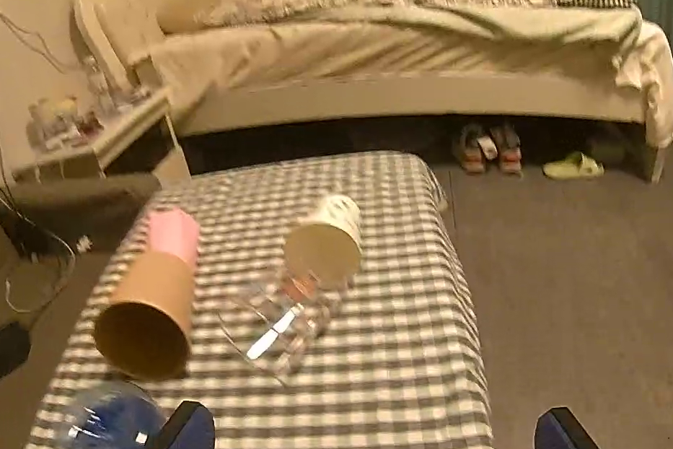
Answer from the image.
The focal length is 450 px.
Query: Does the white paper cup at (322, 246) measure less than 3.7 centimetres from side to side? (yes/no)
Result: No.
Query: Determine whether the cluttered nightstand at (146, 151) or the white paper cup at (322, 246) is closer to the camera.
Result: The white paper cup.
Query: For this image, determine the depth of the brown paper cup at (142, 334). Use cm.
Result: 36.8 centimetres.
